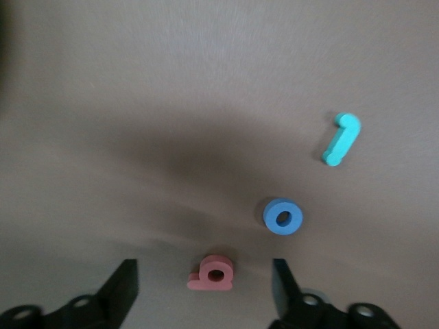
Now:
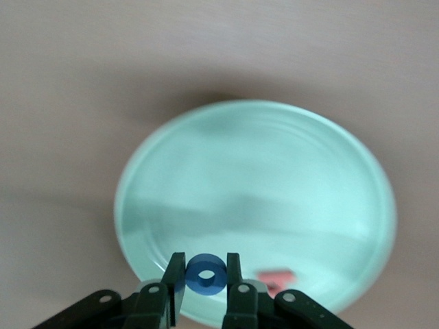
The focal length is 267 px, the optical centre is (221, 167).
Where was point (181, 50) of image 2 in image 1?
out of view
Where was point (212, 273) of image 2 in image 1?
moved
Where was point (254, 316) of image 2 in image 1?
on the gripper
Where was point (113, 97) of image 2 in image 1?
out of view
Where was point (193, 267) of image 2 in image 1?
moved
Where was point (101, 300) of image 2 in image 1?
on the gripper
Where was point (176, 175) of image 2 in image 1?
out of view
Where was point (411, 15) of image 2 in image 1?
out of view
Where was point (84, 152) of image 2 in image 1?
out of view
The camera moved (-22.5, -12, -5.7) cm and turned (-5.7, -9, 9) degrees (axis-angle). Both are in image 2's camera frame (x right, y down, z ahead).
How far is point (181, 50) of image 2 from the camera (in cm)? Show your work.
Same point in image 1: out of view, so can't triangulate
Depth: about 17.4 cm
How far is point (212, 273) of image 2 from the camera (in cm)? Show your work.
Same point in image 1: it moved, so can't triangulate
Depth: about 14.8 cm
